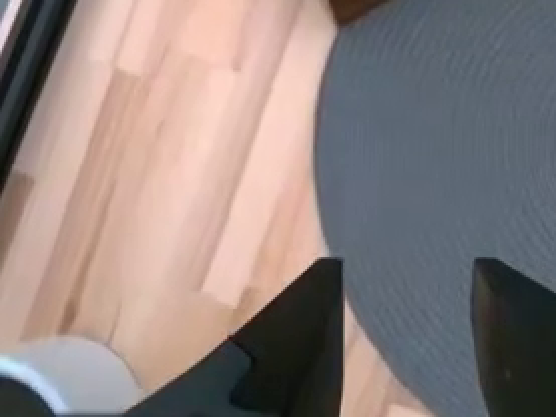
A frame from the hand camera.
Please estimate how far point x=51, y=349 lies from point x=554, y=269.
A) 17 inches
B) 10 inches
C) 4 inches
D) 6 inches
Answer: B
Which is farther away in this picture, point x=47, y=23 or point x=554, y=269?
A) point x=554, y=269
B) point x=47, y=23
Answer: B
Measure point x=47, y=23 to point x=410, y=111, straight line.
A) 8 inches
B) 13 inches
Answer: A
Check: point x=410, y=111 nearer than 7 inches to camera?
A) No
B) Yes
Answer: A
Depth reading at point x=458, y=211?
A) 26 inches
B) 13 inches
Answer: B
